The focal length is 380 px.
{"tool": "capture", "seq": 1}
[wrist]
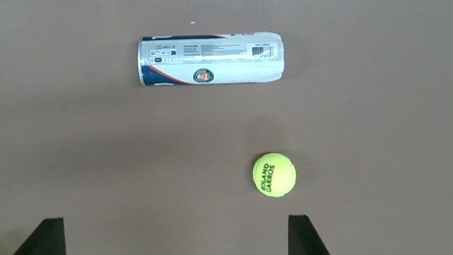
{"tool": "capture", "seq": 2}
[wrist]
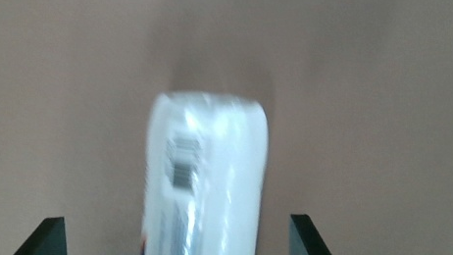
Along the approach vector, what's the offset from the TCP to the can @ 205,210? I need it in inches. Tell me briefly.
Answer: 1.6 inches ahead.
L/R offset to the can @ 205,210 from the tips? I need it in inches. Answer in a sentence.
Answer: I'd say 0.5 inches right.
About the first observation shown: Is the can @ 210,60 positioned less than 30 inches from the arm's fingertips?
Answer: yes
